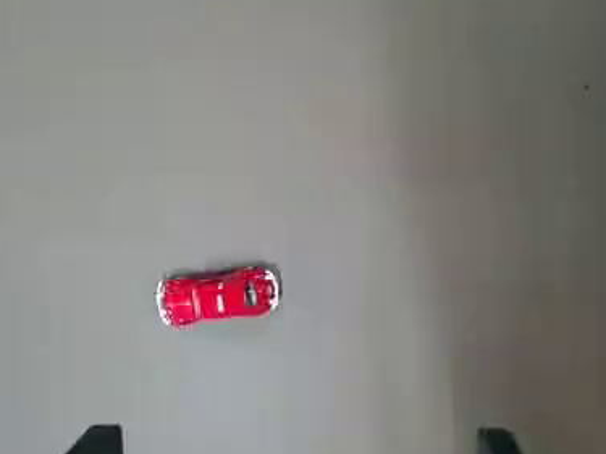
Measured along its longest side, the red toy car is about 5 inches.
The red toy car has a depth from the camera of 23 inches.
